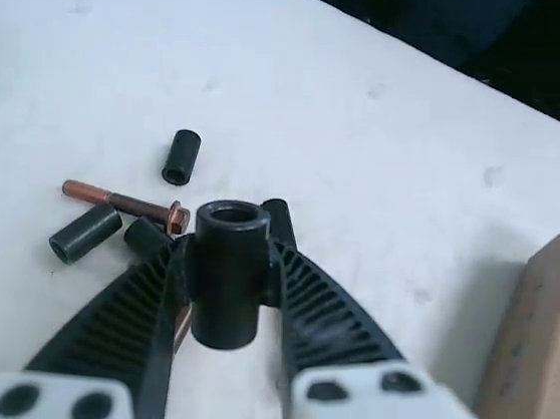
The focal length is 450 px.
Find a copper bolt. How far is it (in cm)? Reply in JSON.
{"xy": [175, 218], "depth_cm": 25.1}
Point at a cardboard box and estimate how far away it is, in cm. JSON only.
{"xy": [521, 383], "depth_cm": 19.5}
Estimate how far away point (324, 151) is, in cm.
33.3
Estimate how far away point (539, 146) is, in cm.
38.7
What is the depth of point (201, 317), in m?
0.124
